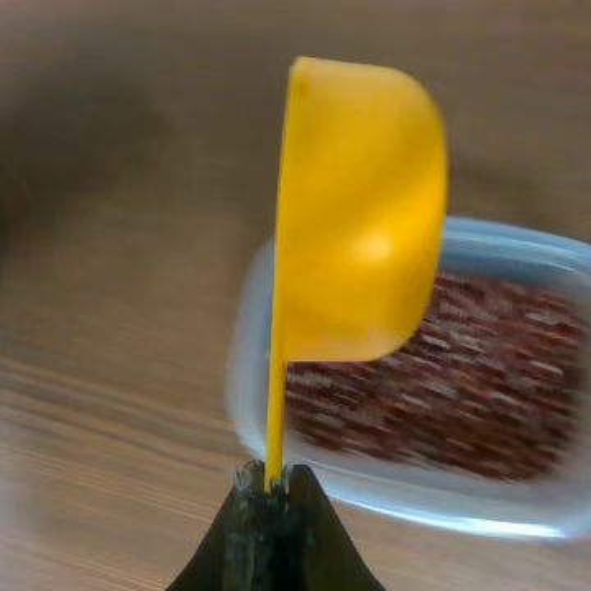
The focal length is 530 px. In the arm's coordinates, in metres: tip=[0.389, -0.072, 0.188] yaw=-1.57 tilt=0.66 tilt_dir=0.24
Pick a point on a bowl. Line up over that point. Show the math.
Bowl: pixel (563, 506)
Where the gripper would land: (343, 441)
Offset right in the image ≈ 0.083 m
Offset up in the image ≈ -0.021 m
Image right, in the arm's axes = (cos(yaw), sin(yaw)) = (cos(-1.57), sin(-1.57)) = (0.001, -1.000)
Image up, in the arm's axes = (-sin(yaw), cos(yaw)) = (1.000, 0.001)
Move = offset right · image right + offset up · image up = 0.083 · (0.001, -1.000) + (-0.021) · (1.000, 0.001) = (-0.021, -0.083) m
Goal = tip + move = (0.389, -0.072) + (-0.021, -0.083) = (0.368, -0.155) m
Length of the move = √((-0.021)² + (-0.083)²) = 0.086 m
Lined up to begin with (within 0.02 m)? 0.086 ≥ 0.02, so no
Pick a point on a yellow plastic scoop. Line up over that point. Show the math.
Yellow plastic scoop: pixel (363, 140)
Where the gripper would land: (343, 441)
Offset right in the image ≈ 0.015 m
Offset up in the image ≈ 0.063 m
Image right, in the arm's axes = (cos(yaw), sin(yaw)) = (cos(-1.57), sin(-1.57)) = (0.001, -1.000)
Image up, in the arm's axes = (-sin(yaw), cos(yaw)) = (1.000, 0.001)
Move = offset right · image right + offset up · image up = 0.015 · (0.001, -1.000) + 0.063 · (1.000, 0.001) = (0.063, -0.015) m
Goal = tip + move = (0.389, -0.072) + (0.063, -0.015) = (0.452, -0.087) m
Length of the move = √(0.063² + (-0.015)²) = 0.065 m
Lined up to begin with (within 0.02 m)? 0.065 ≥ 0.02, so no
